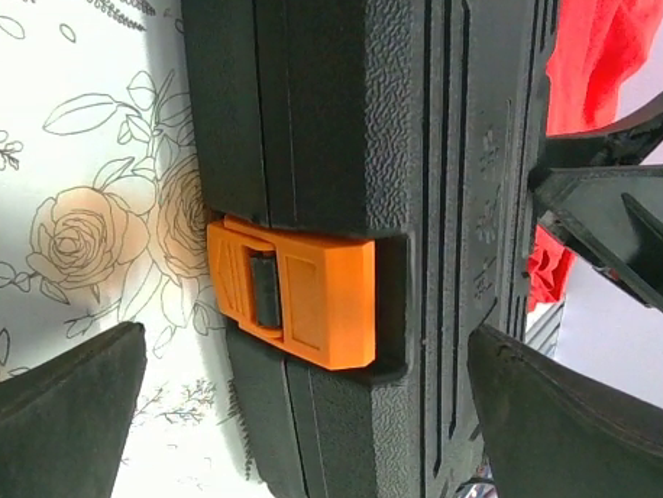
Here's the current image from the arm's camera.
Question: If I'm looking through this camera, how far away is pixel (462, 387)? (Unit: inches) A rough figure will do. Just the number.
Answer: 8

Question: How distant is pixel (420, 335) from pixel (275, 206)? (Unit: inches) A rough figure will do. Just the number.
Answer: 2

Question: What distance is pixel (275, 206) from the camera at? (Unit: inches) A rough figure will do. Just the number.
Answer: 6

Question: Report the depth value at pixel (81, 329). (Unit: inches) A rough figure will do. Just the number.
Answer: 6

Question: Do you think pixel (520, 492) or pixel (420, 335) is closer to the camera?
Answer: pixel (520, 492)

